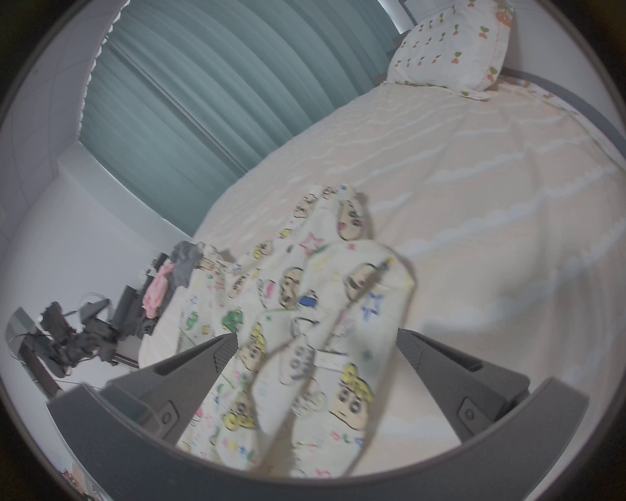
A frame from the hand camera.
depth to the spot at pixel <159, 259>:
186.6 centimeters
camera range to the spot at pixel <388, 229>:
17.0 centimeters
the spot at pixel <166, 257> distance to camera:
189.6 centimeters
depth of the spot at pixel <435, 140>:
19.9 centimeters
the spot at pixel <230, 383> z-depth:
16.9 centimeters
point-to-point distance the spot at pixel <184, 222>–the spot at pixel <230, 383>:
266.2 centimeters
